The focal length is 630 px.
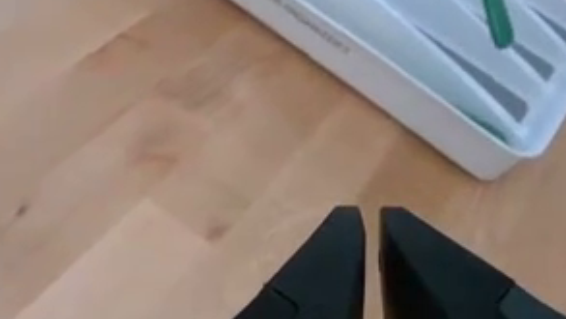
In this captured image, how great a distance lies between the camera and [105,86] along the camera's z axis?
15.27 inches

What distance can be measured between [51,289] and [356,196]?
0.177 meters

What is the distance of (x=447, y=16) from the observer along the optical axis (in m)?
0.476

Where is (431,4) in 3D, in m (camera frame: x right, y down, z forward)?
(0.116, -0.120, 0.478)

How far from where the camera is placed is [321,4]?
44.2 centimetres

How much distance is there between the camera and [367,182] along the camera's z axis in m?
0.390

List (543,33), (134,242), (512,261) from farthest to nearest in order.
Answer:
1. (543,33)
2. (512,261)
3. (134,242)

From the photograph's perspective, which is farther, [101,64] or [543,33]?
[543,33]

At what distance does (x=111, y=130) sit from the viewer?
370 mm

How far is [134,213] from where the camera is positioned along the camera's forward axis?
1.124 ft

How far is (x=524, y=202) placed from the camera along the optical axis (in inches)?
16.16

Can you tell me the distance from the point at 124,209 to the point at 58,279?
49 mm

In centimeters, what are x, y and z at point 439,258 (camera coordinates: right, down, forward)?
(2.1, 1.3, 8.4)

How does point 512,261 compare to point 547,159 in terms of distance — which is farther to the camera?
point 547,159

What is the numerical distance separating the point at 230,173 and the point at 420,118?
0.129 meters

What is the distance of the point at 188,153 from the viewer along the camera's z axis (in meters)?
0.373

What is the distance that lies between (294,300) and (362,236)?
0.026 meters

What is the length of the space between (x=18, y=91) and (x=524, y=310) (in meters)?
0.357

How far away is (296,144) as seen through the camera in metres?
0.396

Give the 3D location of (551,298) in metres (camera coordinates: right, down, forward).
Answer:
(0.162, 0.084, 0.371)

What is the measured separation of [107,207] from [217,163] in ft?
0.225

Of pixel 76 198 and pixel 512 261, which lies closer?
pixel 76 198

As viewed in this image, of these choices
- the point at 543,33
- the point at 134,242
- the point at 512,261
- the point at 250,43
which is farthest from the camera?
the point at 543,33
